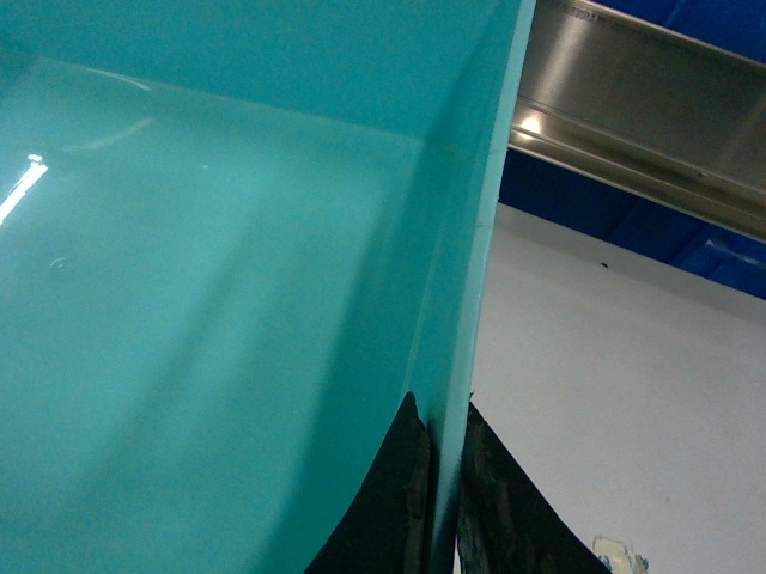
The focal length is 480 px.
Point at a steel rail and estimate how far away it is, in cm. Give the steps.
Position in the image: (634, 108)
Edge pixels: (627, 189), (683, 36)
Size in the image = √((683 - 627)² + (189 - 36)²) = 163 px
Real size ≈ 10.3 cm
Depth = focal length · real size / size in the image = 480 · 10.3 / 163 = 30.3 cm
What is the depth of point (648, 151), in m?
0.336
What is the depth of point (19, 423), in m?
0.172
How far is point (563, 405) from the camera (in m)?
0.325
